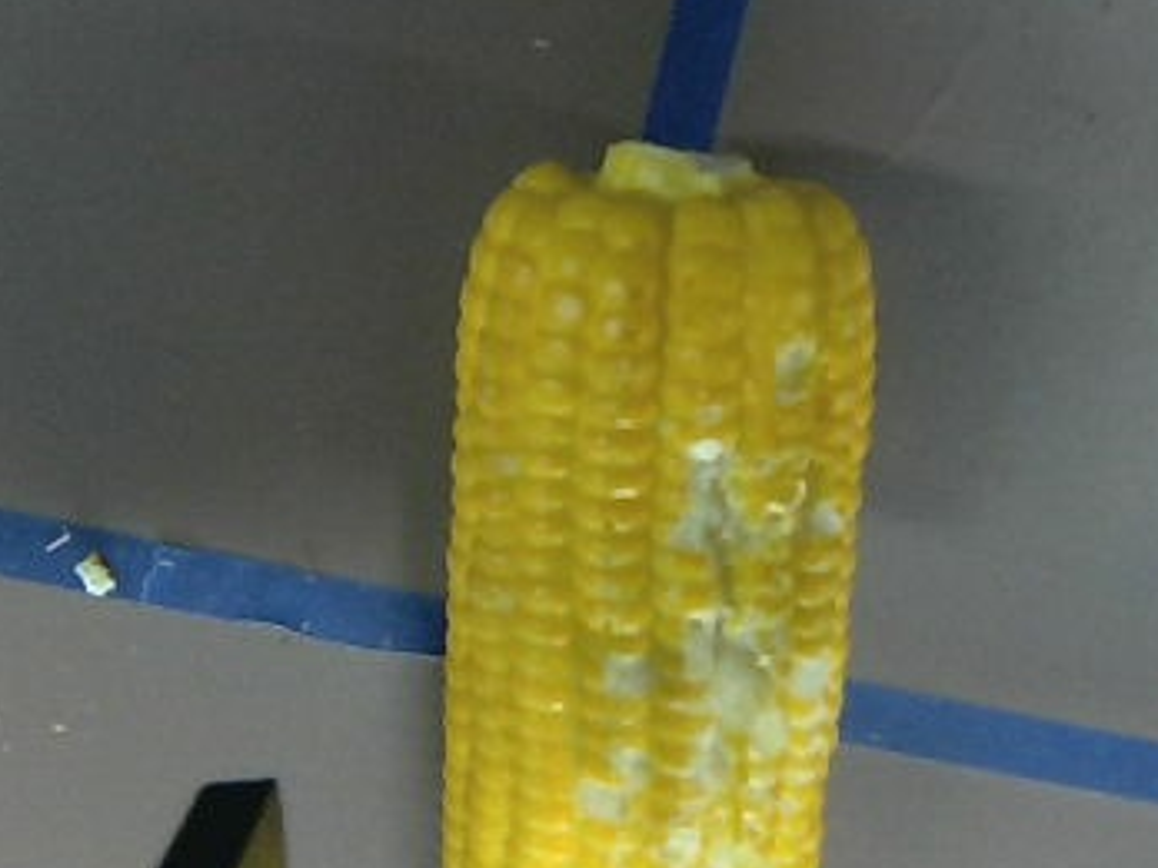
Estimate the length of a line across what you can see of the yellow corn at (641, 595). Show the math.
True size ≈ 5.0 cm
Endpoints: (446, 587), (851, 605)
Apparent size = sqrt((851 - 446)^2 + (605 - 587)^2) = 405 px
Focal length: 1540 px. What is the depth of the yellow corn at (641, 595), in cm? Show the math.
Depth = focal length * true size / apparent size = 1540 * 5.0 / 405 = 19.0 cm
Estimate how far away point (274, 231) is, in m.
0.214
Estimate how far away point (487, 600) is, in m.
0.186
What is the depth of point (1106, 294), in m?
0.222
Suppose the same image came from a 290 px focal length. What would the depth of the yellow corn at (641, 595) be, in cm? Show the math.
Depth = focal length * true size / apparent size = 290 * 5.0 / 405 = 3.6 cm
